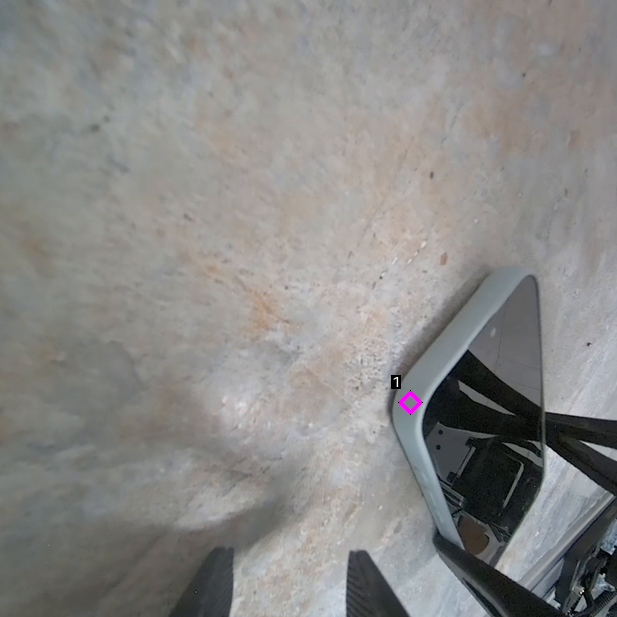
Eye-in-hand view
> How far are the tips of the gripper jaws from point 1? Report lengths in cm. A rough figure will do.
6 centimetres.
